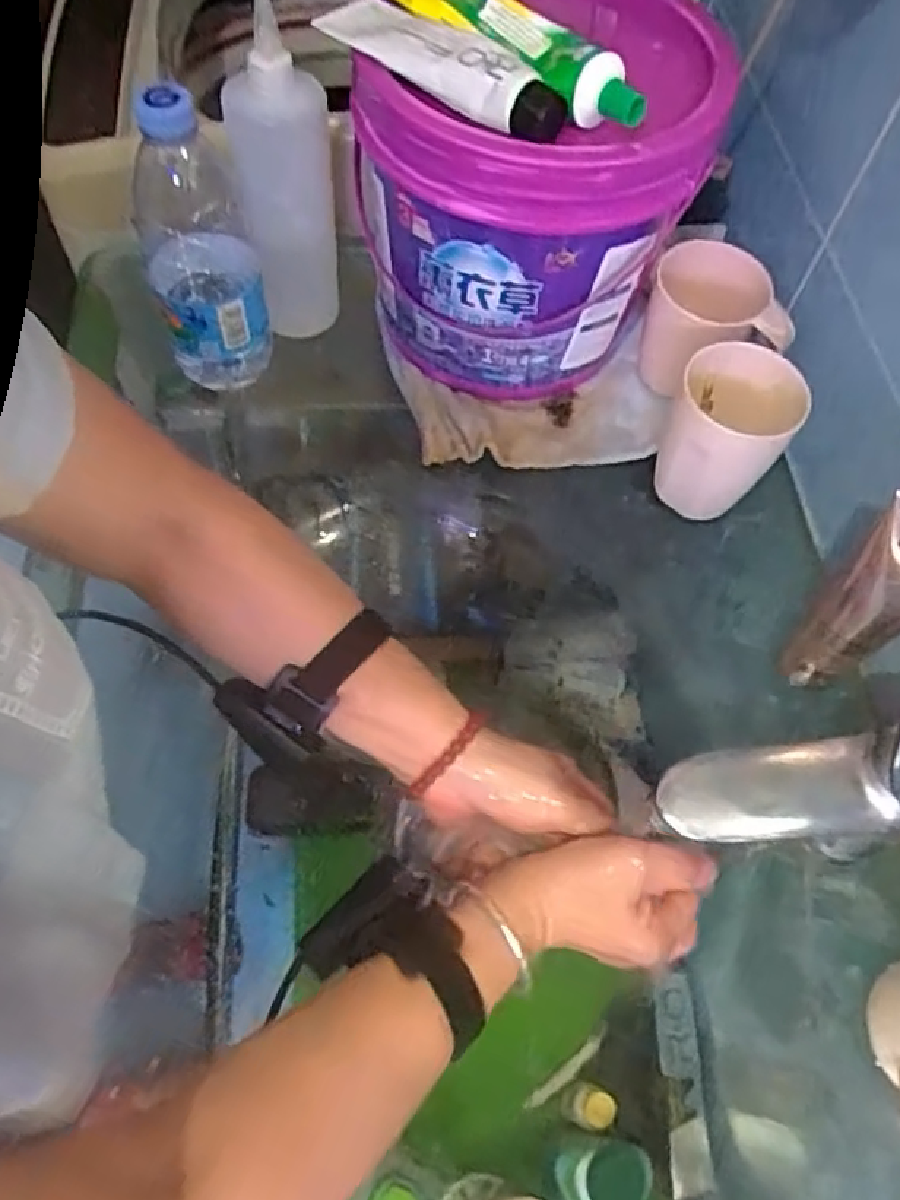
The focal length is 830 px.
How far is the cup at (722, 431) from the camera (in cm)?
54.7
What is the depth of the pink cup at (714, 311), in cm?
59.9
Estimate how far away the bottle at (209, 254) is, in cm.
52.4
